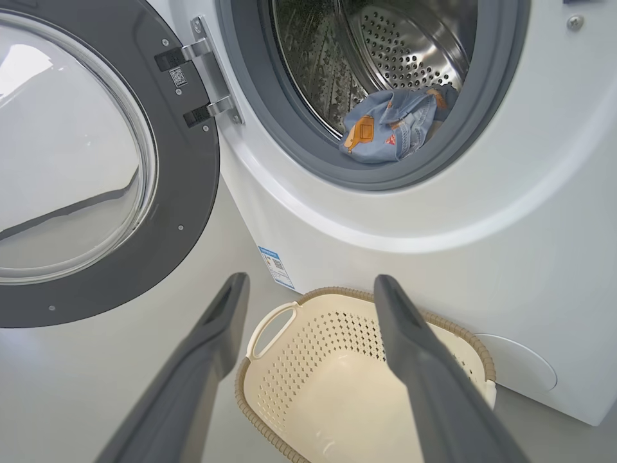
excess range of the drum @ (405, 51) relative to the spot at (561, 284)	26.6 cm
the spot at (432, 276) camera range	35.3 cm
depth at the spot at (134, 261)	43.9 cm
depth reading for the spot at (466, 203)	28.9 cm
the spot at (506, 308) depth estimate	30.9 cm
